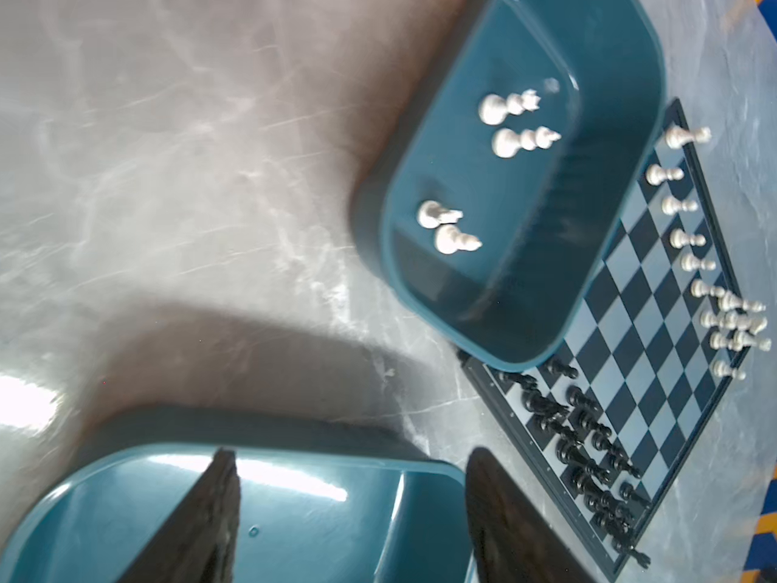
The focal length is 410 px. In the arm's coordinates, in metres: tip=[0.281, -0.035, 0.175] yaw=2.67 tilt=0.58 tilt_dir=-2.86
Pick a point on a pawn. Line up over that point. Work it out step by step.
Pawn: pixel (659, 174)
Where the gripper would land: (229, 310)
Offset right in the image ≈ 0.367 m
Offset up in the image ≈ 0.082 m
Image right, in the arm's axes = (cos(yaw), sin(yaw)) = (cos(2.67), sin(2.67)) = (-0.891, 0.454)
Image up, in the arm's axes = (-sin(yaw), cos(yaw)) = (-0.454, -0.891)
Move = offset right × image right + offset up × image up = 0.367 × (-0.891, 0.454) + 0.082 × (-0.454, -0.891) = (-0.364, 0.094) m
New position = tip + move = (0.281, -0.035) + (-0.364, 0.094) = (-0.083, 0.059) m
Length of the move = √((-0.364)² + 0.094²) = 0.376 m
Lined up already (within 0.02 m)? 0.376 ≥ 0.02, so no
